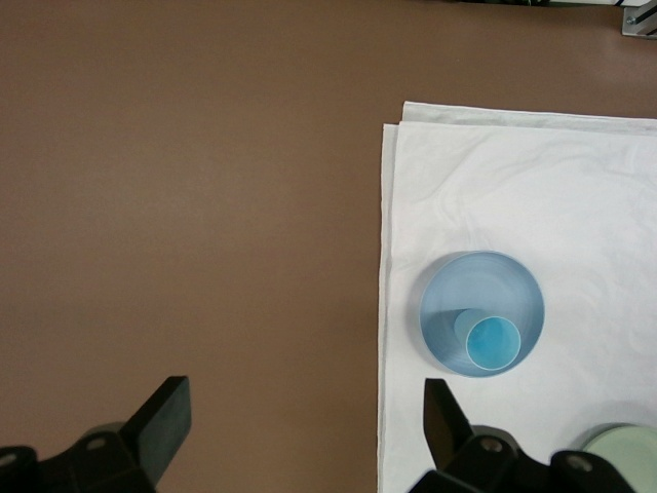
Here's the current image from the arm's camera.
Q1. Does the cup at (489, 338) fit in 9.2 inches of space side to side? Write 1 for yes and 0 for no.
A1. 1

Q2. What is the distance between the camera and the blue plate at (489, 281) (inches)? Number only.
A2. 24.6

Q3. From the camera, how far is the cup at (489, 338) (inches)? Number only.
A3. 23.2

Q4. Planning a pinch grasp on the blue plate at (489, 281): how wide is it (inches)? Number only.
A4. 7.7

